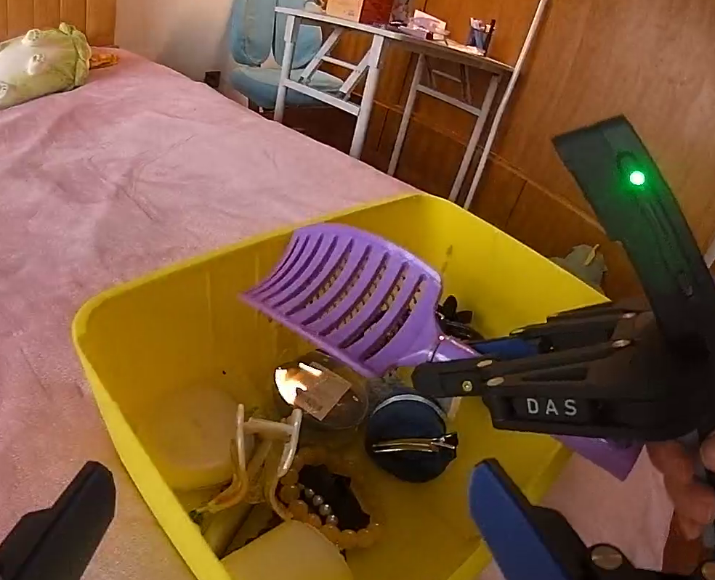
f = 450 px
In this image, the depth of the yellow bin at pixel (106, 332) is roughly 221 mm.
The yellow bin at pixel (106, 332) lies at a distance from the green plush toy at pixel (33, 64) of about 1006 mm.
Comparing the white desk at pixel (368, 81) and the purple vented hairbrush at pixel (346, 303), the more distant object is the white desk.
